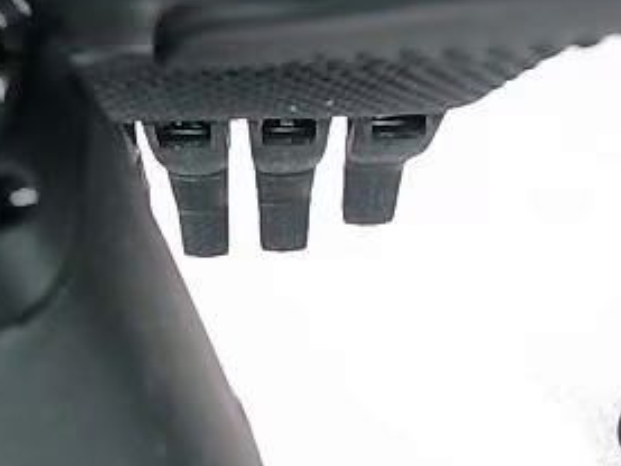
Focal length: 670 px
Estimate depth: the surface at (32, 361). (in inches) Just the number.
2.1
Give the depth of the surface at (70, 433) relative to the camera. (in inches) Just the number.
2.2
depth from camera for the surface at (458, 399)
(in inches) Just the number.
20.0
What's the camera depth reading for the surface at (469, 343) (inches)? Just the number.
20.3
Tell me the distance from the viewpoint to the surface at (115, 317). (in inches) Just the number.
2.3
